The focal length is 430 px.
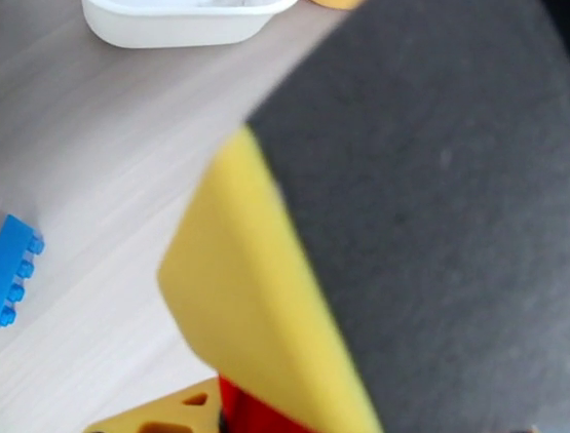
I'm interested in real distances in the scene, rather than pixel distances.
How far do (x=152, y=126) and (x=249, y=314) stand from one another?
0.836 ft

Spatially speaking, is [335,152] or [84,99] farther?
[84,99]

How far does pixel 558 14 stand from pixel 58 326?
0.273 metres

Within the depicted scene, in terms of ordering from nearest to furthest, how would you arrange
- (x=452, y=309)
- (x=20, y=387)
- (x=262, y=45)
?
(x=452, y=309) → (x=20, y=387) → (x=262, y=45)

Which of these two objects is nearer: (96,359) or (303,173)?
(303,173)

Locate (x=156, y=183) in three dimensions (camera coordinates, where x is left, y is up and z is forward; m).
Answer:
(0.083, 0.021, 0.271)

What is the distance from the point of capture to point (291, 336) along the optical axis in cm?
4.0

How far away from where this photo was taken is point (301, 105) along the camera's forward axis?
36 millimetres

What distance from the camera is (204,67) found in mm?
297

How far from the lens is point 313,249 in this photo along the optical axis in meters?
0.038

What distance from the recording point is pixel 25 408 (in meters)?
0.209

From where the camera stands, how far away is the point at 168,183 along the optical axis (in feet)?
0.898

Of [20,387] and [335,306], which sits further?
[20,387]

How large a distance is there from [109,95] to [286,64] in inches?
5.49

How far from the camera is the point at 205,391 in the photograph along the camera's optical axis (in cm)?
8.2

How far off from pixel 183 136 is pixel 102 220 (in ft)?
0.258

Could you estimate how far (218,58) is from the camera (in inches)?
11.87

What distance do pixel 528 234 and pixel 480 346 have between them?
1.1cm

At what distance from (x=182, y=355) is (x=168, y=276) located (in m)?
0.220

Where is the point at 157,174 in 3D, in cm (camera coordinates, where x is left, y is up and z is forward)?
(8.3, 2.7, 27.2)

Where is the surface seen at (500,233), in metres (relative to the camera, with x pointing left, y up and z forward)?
(-0.018, -0.002, 0.032)

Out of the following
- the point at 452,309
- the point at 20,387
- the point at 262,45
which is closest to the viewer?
the point at 452,309

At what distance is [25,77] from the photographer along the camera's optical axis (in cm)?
24.0
